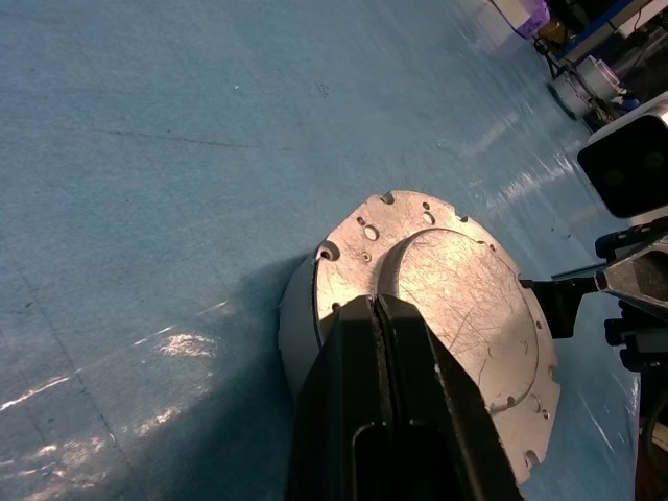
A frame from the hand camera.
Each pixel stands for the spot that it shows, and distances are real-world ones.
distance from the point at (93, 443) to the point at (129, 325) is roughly 3.0 cm
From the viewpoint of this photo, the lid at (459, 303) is 12.4 cm away.
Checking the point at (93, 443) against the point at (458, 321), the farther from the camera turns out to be the point at (458, 321).
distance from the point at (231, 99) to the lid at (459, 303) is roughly 13.1 cm
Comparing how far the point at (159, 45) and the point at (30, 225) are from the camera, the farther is the point at (159, 45).
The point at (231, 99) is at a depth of 18.2 cm.
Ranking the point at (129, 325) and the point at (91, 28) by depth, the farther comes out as the point at (91, 28).
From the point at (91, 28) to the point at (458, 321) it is 16.9 cm.
